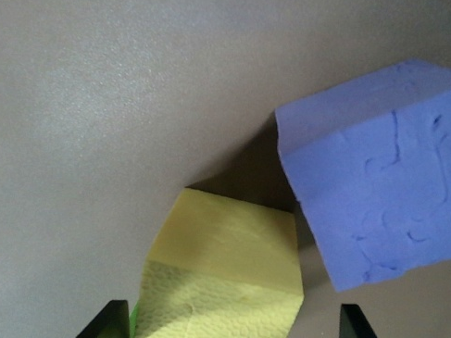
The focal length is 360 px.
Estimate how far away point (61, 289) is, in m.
0.217
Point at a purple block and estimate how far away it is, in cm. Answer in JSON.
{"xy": [387, 152], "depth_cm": 10.7}
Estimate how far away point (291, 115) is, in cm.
14.2
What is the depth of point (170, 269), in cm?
13.0
